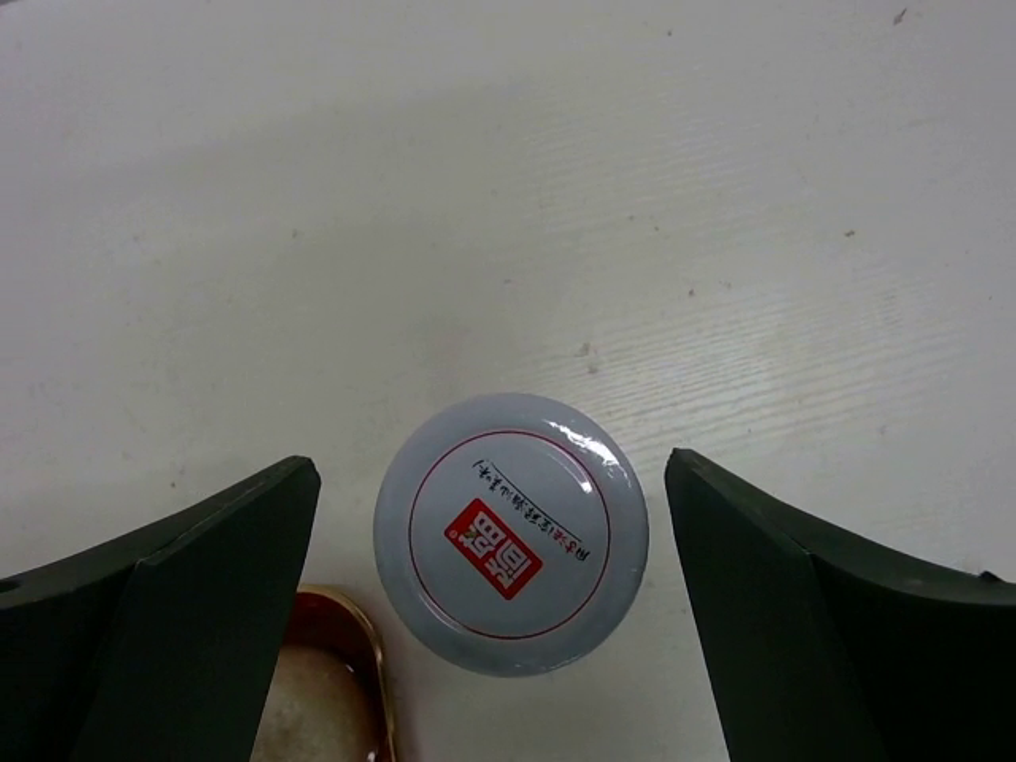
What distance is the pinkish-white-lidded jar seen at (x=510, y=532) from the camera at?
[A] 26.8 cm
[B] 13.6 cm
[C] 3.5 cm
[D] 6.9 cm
B
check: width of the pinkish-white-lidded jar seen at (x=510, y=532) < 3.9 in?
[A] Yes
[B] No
A
